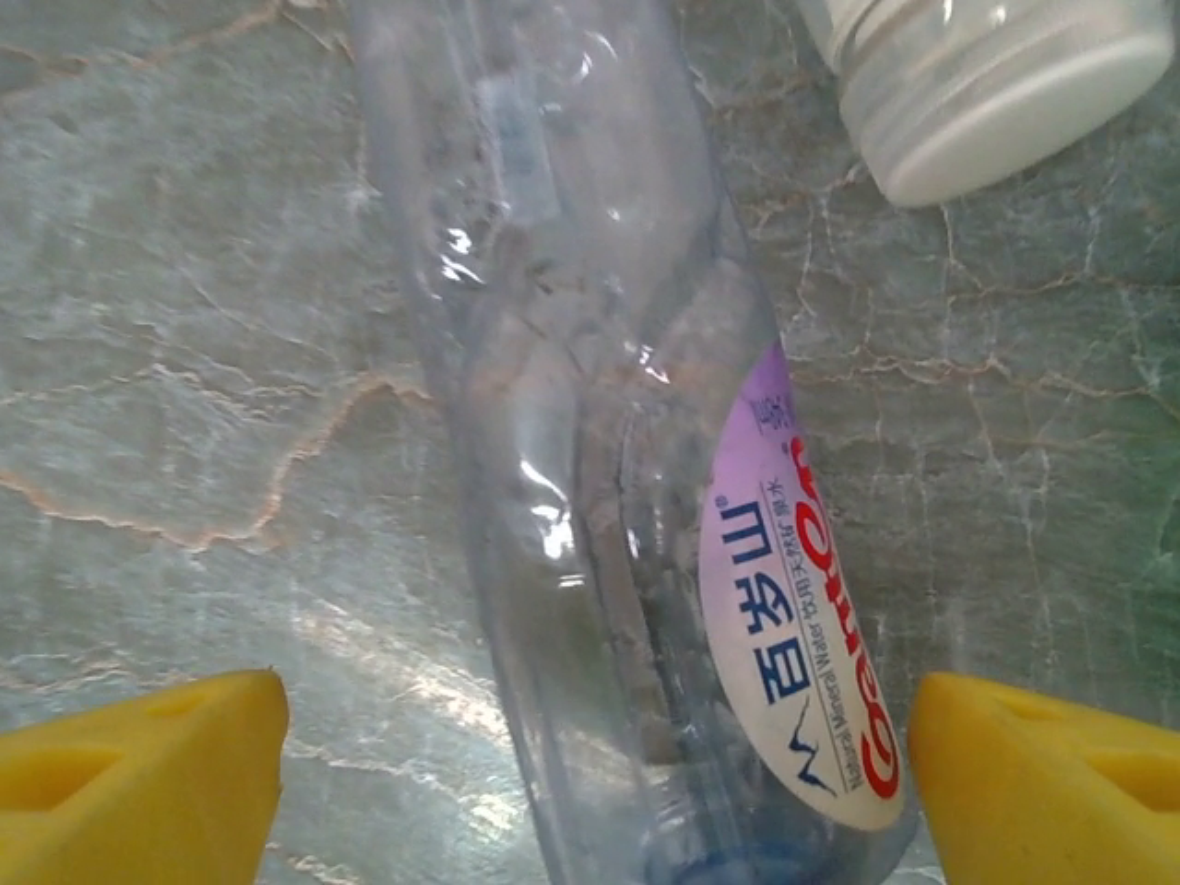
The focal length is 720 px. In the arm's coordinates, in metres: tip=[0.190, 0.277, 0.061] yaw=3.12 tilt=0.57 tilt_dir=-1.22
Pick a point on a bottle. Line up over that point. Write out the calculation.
Bottle: pixel (961, 91)
Where the gripper would land: (655, 637)
Offset right in the image ≈ 0.048 m
Offset up in the image ≈ 0.081 m
Image right, in the arm's axes = (cos(yaw), sin(yaw)) = (cos(3.12), sin(3.12)) = (-1.000, 0.022)
Image up, in the arm's axes = (-sin(yaw), cos(yaw)) = (-0.022, -1.000)
Move = offset right · image right + offset up · image up = 0.048 · (-1.000, 0.022) + 0.081 · (-0.022, -1.000) = (-0.050, -0.080) m
Target = tip + move = (0.190, 0.277) + (-0.050, -0.080) = (0.140, 0.197) m
Distance to move = √((-0.050)² + (-0.080)²) = 0.094 m
Lined up to begin with (within 0.02 m)? 0.094 ≥ 0.02, so no
